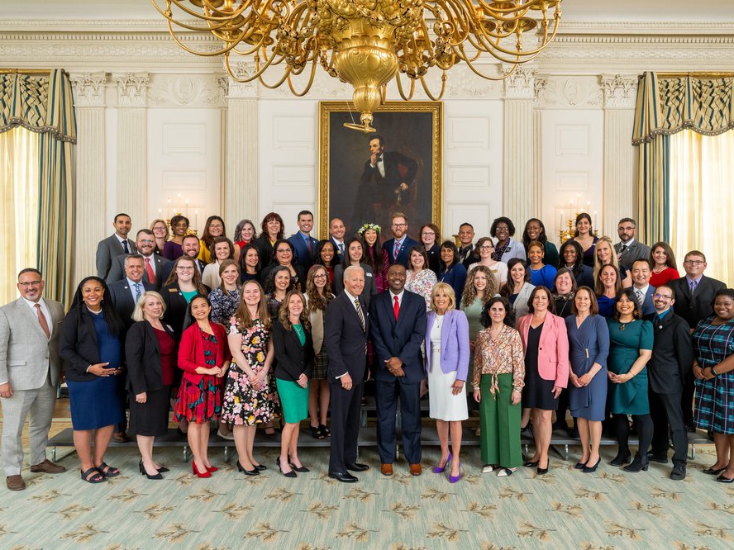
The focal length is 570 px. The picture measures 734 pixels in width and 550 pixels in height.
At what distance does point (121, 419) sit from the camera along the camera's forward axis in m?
4.84

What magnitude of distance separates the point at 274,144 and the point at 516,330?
478 cm

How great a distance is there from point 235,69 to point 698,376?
6.76 metres

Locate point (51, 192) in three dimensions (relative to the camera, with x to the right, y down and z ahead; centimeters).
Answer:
(-435, -115, 797)

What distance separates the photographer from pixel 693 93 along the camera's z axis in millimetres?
7713

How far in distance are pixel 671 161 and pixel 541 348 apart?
4.84 metres

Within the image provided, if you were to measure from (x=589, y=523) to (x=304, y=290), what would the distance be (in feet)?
10.7

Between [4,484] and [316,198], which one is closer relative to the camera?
[4,484]

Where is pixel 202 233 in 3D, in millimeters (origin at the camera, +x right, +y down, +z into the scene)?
(-2415, -612, 8399)

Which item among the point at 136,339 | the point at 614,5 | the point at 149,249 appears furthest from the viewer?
the point at 614,5

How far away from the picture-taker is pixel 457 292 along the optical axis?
227 inches

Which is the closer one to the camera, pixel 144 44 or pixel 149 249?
pixel 149 249

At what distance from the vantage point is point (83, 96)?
26.8 ft

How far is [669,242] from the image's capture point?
791 centimetres

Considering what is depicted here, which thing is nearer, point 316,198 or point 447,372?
point 447,372

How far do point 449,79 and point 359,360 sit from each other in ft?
16.1

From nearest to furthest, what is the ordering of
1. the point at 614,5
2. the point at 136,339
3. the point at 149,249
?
1. the point at 136,339
2. the point at 149,249
3. the point at 614,5

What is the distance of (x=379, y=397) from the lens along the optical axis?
15.7ft

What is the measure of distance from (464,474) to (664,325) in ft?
6.96

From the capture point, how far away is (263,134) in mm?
8032

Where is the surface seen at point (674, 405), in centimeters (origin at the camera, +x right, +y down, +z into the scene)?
(260, 110, 474)

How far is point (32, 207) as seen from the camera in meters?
8.15

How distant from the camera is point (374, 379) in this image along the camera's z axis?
487 cm
